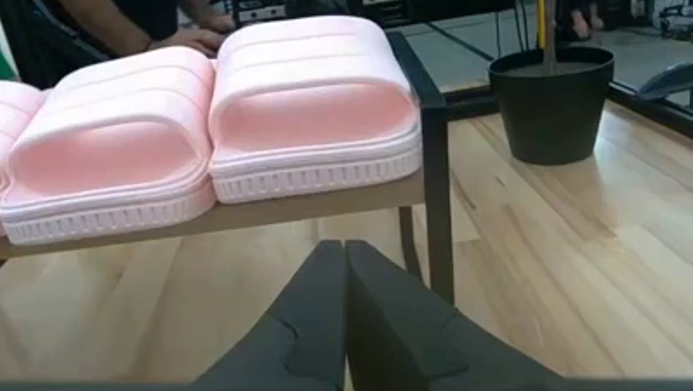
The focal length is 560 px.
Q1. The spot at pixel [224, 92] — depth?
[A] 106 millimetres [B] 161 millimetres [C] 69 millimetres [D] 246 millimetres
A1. [D] 246 millimetres

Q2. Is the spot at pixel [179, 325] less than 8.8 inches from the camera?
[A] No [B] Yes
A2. [A] No

